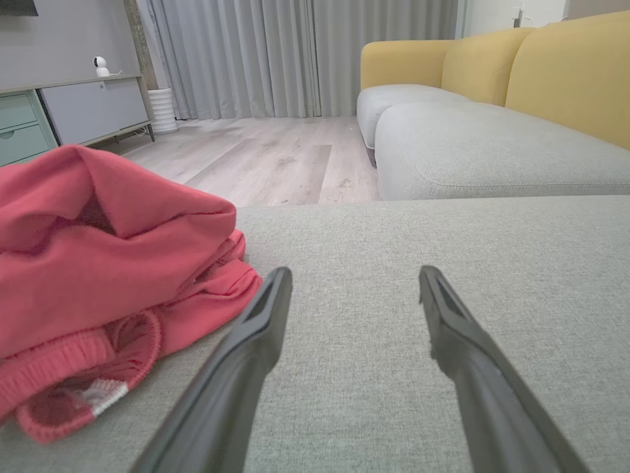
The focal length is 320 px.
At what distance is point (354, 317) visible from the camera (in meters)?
0.222

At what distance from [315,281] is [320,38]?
3.557 meters

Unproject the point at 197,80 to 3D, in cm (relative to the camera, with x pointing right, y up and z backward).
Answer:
(-120.5, 161.2, -352.7)

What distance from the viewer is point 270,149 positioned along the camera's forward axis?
2312 mm

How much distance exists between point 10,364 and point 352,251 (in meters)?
0.231

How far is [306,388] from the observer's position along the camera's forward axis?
18.1 cm

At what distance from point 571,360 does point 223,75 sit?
3.888m

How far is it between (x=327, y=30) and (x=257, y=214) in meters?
3.405

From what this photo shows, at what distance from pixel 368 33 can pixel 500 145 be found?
10.032 feet

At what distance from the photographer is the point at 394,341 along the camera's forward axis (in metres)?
0.199

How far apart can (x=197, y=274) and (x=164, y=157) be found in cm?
232.0

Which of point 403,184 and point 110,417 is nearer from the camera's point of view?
point 110,417

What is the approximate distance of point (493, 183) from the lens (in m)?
0.568

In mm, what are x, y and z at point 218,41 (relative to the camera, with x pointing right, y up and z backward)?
(-935, 1921, -3332)

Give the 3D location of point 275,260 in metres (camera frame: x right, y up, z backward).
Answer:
(-0.035, -0.022, -0.301)

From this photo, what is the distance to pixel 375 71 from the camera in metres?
2.625

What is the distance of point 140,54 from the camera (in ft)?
9.470

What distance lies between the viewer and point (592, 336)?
0.179 m

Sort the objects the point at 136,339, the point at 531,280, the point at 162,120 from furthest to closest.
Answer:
1. the point at 162,120
2. the point at 531,280
3. the point at 136,339

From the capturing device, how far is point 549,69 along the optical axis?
1.084 meters

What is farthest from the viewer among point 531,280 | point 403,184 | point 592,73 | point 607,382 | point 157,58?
point 157,58

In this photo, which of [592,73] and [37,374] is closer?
[37,374]

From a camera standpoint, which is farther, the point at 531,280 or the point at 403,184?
the point at 403,184
